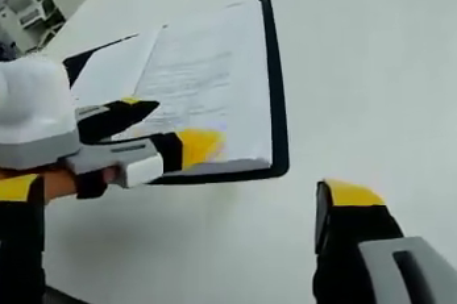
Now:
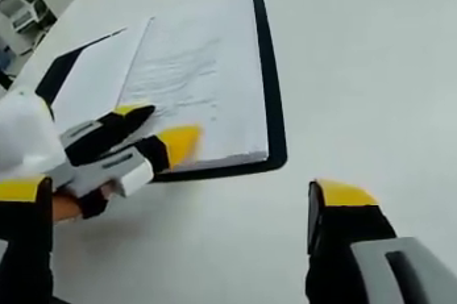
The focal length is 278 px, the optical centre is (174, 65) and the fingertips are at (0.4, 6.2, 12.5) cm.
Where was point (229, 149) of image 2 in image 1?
[236, 155]
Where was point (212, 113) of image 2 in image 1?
[222, 122]
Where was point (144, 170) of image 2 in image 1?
[153, 163]
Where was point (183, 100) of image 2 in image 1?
[194, 109]
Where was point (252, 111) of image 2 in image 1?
[258, 120]
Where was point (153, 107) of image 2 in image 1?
[158, 103]
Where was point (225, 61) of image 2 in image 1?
[236, 73]
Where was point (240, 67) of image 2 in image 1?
[249, 80]
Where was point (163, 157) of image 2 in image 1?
[175, 160]
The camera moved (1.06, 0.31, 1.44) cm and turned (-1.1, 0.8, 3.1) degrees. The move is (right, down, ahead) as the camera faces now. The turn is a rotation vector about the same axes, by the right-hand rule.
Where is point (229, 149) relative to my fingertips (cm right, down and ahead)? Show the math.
Same point in image 1: (236, 155)
Lens distortion: small
Corrected for the turn = (236, 155) rotated by (1.1, -0.8, -3.1) degrees = (236, 146)
Disparity in x = 236 - 229 = 7 px, too small to triangulate
Depth by eye ≈ 22.5 cm
Right of the camera ≈ 4.7 cm
Down from the camera ≈ 7.1 cm
From the fingertips = (right, down, depth) - fingertips = (4.7, 7.1, 22.5) - (0.4, 6.2, 12.5) = (4.3, 0.9, 10.0) cm
Would closing now pinch that exact spot? no
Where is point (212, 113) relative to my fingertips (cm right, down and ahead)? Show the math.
Same point in image 1: (222, 122)
Lens distortion: small
Corrected for the turn = (222, 122) rotated by (1.1, -0.8, -3.1) degrees = (221, 114)
Disparity in x = 221 - 212 = 9 px, too small to triangulate
Depth by eye ≈ 26.2 cm
Right of the camera = (x - centre x) · depth / focal length = (212 - 174) · 26.2 / 278 = 3.6 cm
Down from the camera = (y - centre y) · depth / focal length = (113 - 65) · 26.2 / 278 = 4.5 cm
From the fingertips = (right, down, depth) - fingertips = (3.6, 4.5, 26.2) - (0.4, 6.2, 12.5) = (3.2, -1.7, 13.7) cm
Would closing now pinch that exact spot? no
